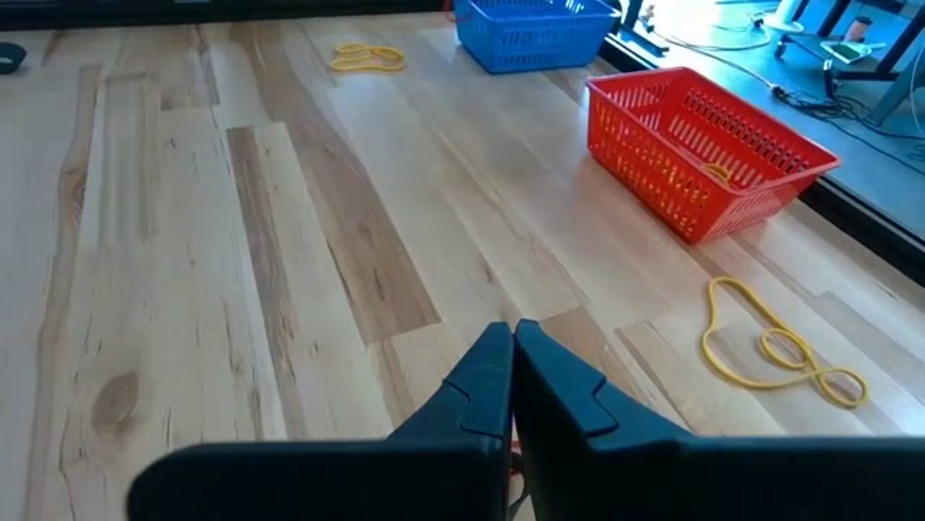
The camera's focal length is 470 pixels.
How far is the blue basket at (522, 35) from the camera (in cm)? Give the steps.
Real size ≈ 15.5 cm
Opposite edges: (458, 36), (604, 36)
Size in pixels = 604 - 458 = 146 px
Depth = focal length * real size / size in pixels = 470 * 15.5 / 146 = 49.9 cm
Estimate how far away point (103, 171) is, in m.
0.313
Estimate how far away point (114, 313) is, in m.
0.238
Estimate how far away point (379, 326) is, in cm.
25.0
